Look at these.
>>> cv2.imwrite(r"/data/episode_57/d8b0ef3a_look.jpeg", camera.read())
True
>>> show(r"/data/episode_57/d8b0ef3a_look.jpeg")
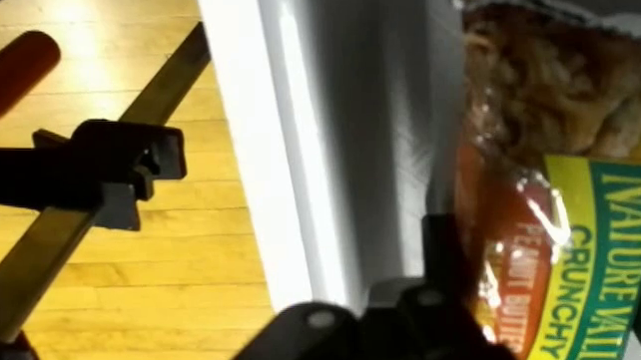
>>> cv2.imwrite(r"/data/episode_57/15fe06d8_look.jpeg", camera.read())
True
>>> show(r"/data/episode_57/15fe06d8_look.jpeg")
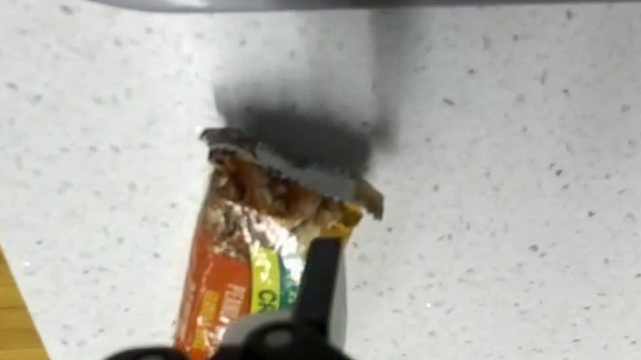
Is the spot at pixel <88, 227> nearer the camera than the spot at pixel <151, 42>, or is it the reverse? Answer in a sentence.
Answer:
From the camera's viewpoint, the closer of the spot at pixel <88, 227> and the spot at pixel <151, 42> is the spot at pixel <151, 42>.
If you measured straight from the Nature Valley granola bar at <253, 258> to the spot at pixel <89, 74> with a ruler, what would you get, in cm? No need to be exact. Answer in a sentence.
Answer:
The straight-line distance between the Nature Valley granola bar at <253, 258> and the spot at pixel <89, 74> is 6 cm.
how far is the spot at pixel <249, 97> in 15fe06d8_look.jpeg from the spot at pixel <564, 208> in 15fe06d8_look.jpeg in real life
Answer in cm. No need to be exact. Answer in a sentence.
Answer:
distance from the spot at pixel <564, 208> in 15fe06d8_look.jpeg to the spot at pixel <249, 97> in 15fe06d8_look.jpeg is roughly 10 cm
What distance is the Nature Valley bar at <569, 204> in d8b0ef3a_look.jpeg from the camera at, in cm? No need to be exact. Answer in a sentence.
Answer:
The z-distance from the camera to the Nature Valley bar at <569, 204> in d8b0ef3a_look.jpeg is 14 cm.
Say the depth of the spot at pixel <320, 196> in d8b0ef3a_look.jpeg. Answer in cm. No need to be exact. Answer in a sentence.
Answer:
Looking through the camera, the spot at pixel <320, 196> in d8b0ef3a_look.jpeg is about 16 cm away.
